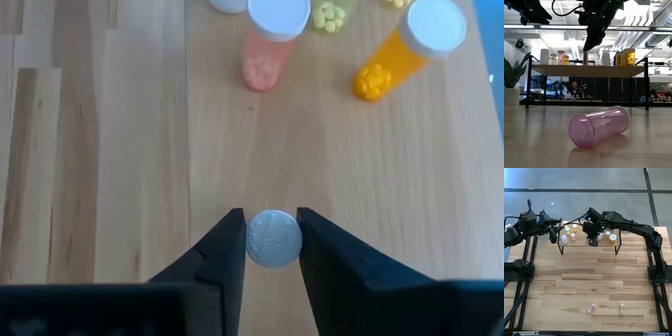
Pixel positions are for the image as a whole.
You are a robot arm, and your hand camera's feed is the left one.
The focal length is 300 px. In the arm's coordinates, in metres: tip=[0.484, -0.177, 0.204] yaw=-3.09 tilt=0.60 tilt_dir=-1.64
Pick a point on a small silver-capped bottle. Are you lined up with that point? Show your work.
Small silver-capped bottle: pixel (274, 239)
Going straight down, the gripper lands at: (274, 219)
Gap right in the picture ≈ -0.002 m
Gap up in the picture ≈ -0.008 m
Picture right, in the arm's axes = (cos(yaw), sin(yaw)) = (cos(-3.09), sin(-3.09)) = (-0.999, -0.052)
Picture up, in the arm's axes = (-sin(yaw), cos(yaw)) = (0.052, -0.999)
Move = gap right × picture right + gap up × picture up = -0.002 × (-0.999, -0.052) + (-0.008) × (0.052, -0.999) = (0.002, 0.008) m
Goal = tip + move = (0.484, -0.177) + (0.002, 0.008) = (0.486, -0.169) m
Length of the move = √(0.002² + 0.008²) = 0.008 m
Lined up (within 0.02 m)? 0.008 < 0.02, so yes
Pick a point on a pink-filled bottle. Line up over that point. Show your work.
Pink-filled bottle: pixel (270, 42)
Going straight down, the gripper lands at: (274, 219)
Gap right in the picture ≈ 0.000 m
Gap up in the picture ≈ 0.076 m
Picture right, in the arm's axes = (cos(yaw), sin(yaw)) = (cos(-3.09), sin(-3.09)) = (-0.999, -0.052)
Picture up, in the arm's axes = (-sin(yaw), cos(yaw)) = (0.052, -0.999)
Move = gap right × picture right + gap up × picture up = 0.000 × (-0.999, -0.052) + 0.076 × (0.052, -0.999) = (0.004, -0.076) m
Goal = tip + move = (0.484, -0.177) + (0.004, -0.076) = (0.488, -0.253) m
Length of the move = √(0.004² + (-0.076)²) = 0.076 m
Lined up before moving (within 0.02 m)? 0.076 ≥ 0.02, so no
